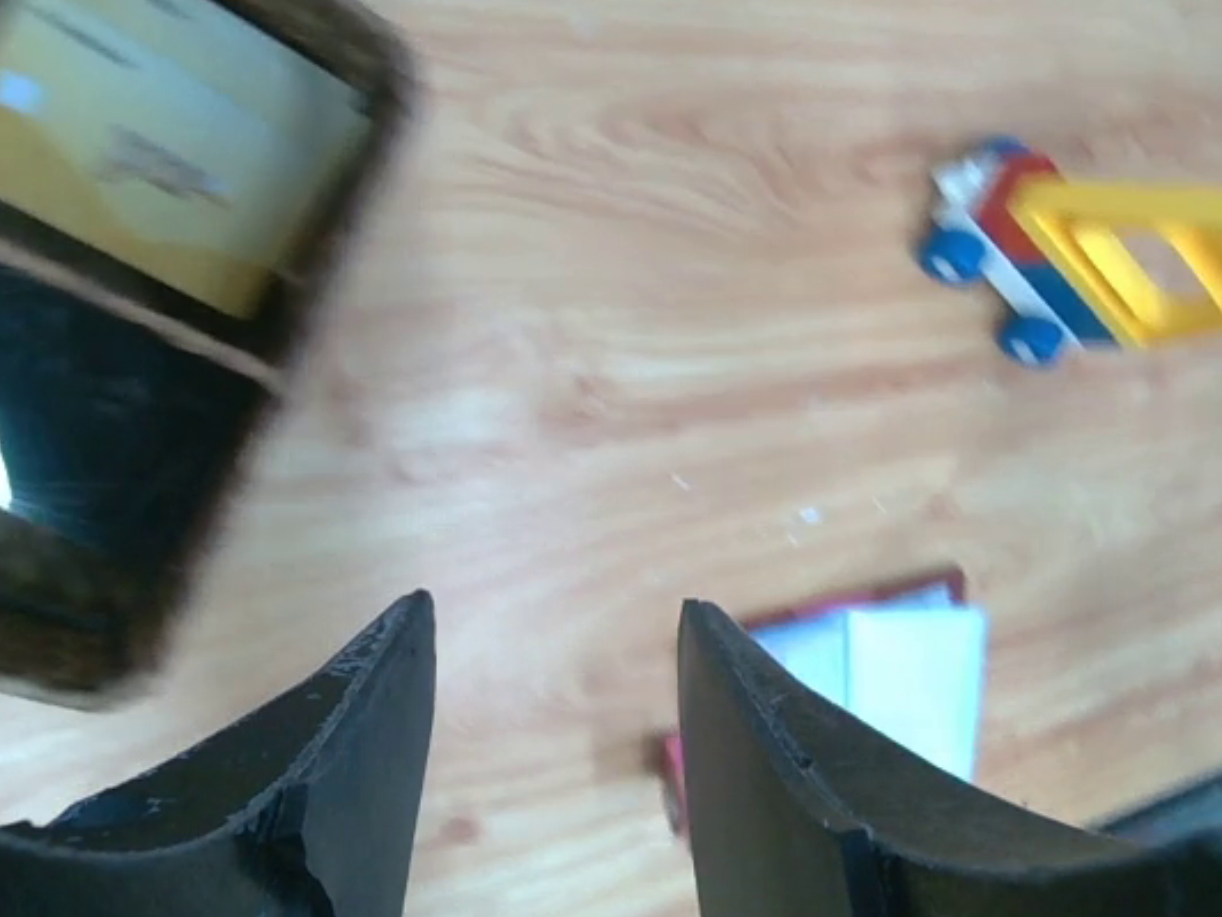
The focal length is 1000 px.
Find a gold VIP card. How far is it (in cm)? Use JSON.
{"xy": [83, 132], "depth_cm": 26.4}
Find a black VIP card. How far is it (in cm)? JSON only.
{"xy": [8, 391], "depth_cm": 26.8}
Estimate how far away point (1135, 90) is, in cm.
48.2
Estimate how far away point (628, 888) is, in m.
0.423
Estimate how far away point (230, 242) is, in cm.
28.5
